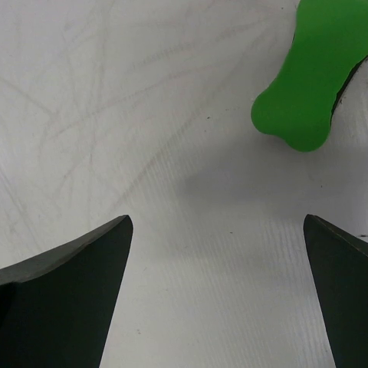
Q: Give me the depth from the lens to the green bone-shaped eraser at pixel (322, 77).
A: Roughly 139mm.
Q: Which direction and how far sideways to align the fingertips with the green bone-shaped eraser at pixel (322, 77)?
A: Right: 49mm.
